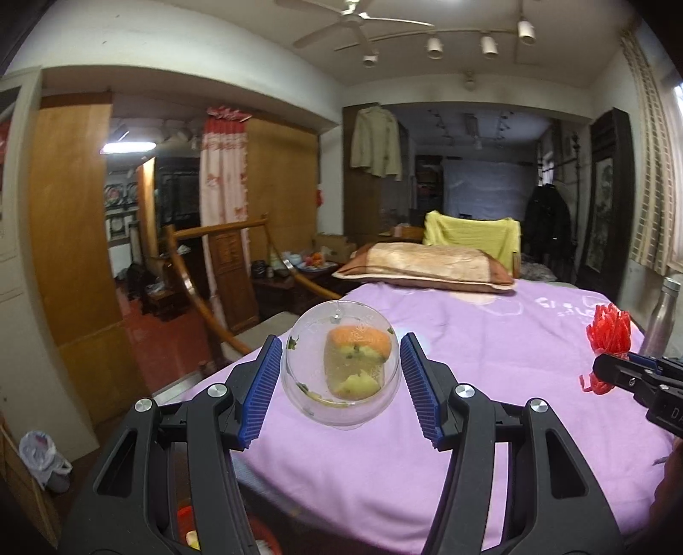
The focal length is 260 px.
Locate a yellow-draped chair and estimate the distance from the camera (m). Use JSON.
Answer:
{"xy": [473, 233], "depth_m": 1.371}

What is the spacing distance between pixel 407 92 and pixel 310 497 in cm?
294.3

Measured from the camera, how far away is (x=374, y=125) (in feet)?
7.500

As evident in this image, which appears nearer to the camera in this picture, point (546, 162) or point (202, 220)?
point (202, 220)

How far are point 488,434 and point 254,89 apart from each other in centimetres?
203.1

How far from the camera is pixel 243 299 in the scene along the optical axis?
3.676 feet

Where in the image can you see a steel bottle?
(661,316)

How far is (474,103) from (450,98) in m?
0.245

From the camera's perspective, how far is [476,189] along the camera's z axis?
4.481m

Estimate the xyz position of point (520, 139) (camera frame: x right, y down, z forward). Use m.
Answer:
(3.093, -2.320, 3.369)

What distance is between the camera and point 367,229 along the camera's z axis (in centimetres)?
268.9

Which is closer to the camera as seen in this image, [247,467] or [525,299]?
[247,467]

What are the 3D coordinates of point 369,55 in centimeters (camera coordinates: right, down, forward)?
(20.2, -160.4, 144.3)

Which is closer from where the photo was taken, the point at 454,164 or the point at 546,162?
the point at 546,162

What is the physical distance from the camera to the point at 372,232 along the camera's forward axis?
2675mm

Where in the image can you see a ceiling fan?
[354, 17]

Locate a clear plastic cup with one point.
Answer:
(342, 367)

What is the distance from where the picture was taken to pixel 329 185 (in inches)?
108.85

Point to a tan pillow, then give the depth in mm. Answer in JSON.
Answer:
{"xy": [422, 264], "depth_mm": 821}

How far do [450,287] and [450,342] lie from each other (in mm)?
333

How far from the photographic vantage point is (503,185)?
13.620ft

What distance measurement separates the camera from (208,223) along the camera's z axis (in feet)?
5.407

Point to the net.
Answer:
(608,332)
